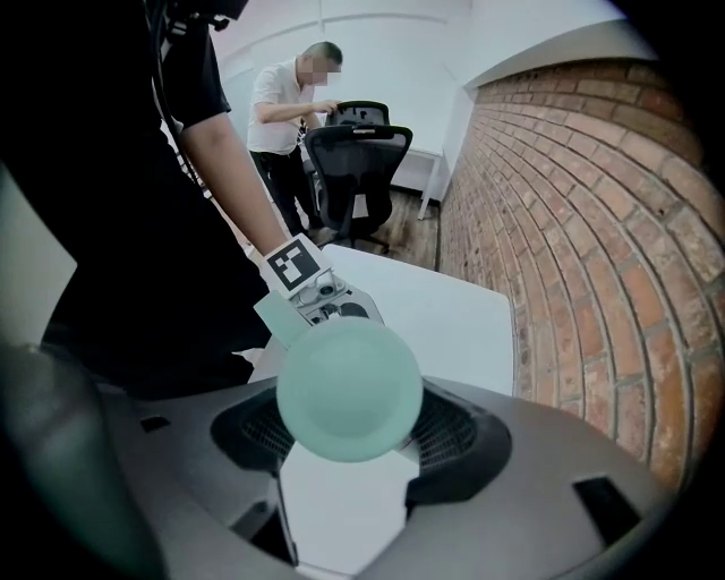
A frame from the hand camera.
Give me the range from the camera to the point at (x=462, y=199). A rough figure will do.
=> about 106 centimeters
What's the distance from my viewpoint to the point at (x=445, y=169)? A rough figure will do.
=> about 154 centimeters
What depth would a depth sensor at the camera report for the point at (x=322, y=213)? A rough figure will do.
=> about 108 centimeters
I'd like to know the distance between the point at (x=462, y=199) and the point at (x=419, y=433). A rough figure will do.
=> about 146 centimeters
How far does the point at (x=468, y=175) lie from the point of view of this shot? A rough figure will do.
=> about 101 centimeters
Compare the point at (x=419, y=433) with the point at (x=426, y=372): which one is closer to the camera?
=> the point at (x=419, y=433)
